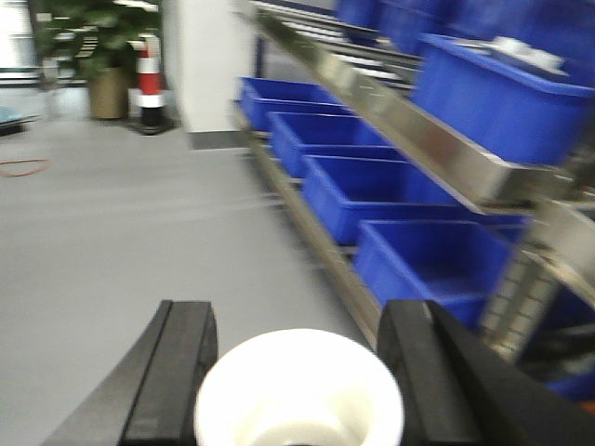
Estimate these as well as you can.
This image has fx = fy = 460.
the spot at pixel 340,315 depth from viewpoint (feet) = 5.6
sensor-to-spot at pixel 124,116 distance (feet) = 9.8
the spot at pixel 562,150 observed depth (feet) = 2.9
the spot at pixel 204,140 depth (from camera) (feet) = 8.9
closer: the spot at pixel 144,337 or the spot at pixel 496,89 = spot at pixel 144,337
